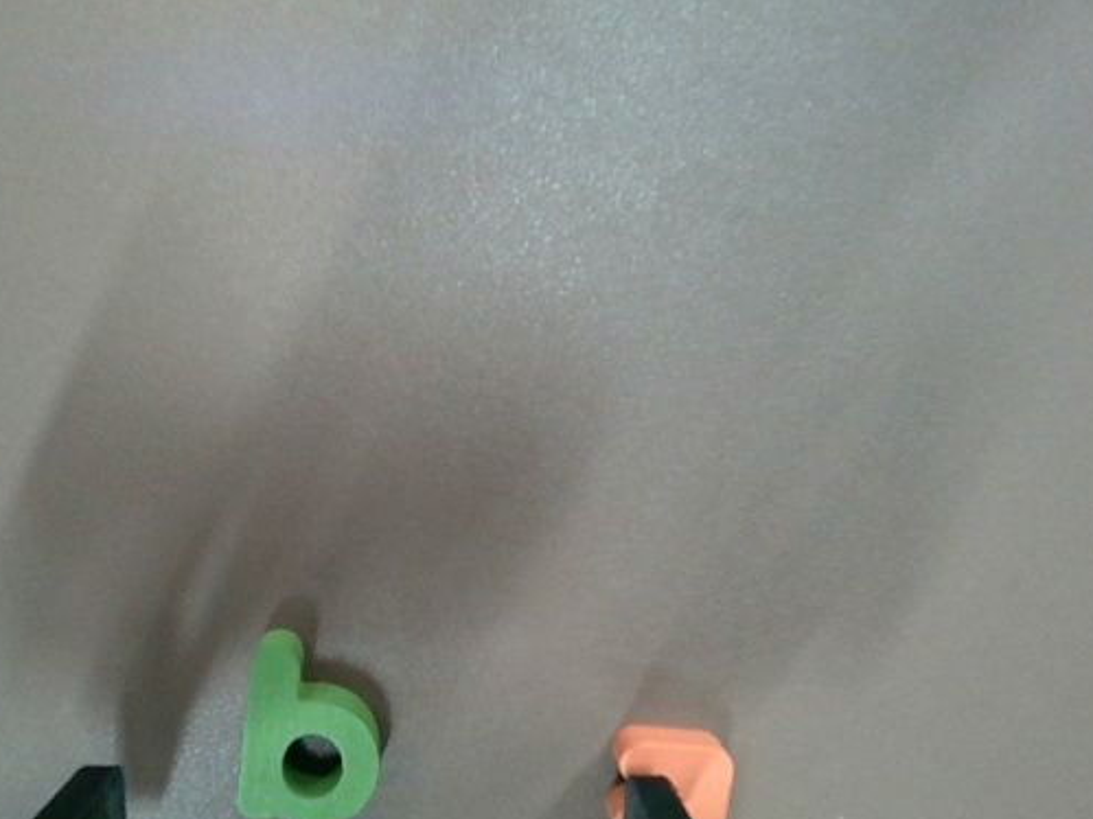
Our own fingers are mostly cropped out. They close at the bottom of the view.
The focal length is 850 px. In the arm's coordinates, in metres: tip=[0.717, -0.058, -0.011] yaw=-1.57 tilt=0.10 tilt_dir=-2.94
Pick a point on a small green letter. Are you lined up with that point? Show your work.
Small green letter: pixel (288, 708)
Going straight down, the gripper lands at: (376, 814)
Error right in the image ~ -0.013 m
Error up in the image ~ 0.029 m
Image right, in the arm's axes = (cos(yaw), sin(yaw)) = (cos(-1.57), sin(-1.57)) = (0.001, -1.000)
Image up, in the arm's axes = (-sin(yaw), cos(yaw)) = (1.000, 0.001)
Move = error right * image right + error up * image up = -0.013 * (0.001, -1.000) + 0.029 * (1.000, 0.001) = (0.029, 0.013) m
New position = tip + move = (0.717, -0.058) + (0.029, 0.013) = (0.746, -0.045) m
Length of the move = sqrt(0.029**2 + 0.013**2) = 0.032 m
Lined up (within 0.02 m)? 0.032 >= 0.02, so no
